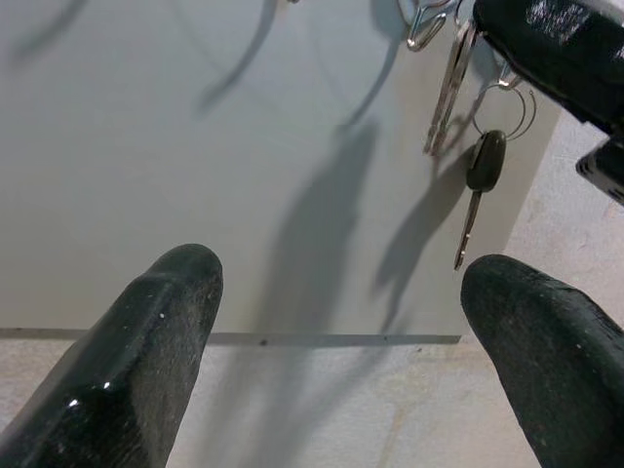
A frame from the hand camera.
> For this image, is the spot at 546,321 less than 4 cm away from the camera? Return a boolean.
false
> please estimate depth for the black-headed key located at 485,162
Roughly 20.6 cm.
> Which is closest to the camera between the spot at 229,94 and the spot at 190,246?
The spot at 190,246, by the look of it.
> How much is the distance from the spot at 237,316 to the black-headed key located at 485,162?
I'd say 15.4 cm.
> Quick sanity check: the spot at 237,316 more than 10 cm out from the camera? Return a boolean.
true
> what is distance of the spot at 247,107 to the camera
17.4 cm, roughly.
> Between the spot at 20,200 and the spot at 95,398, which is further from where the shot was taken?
Looks like the spot at 20,200.
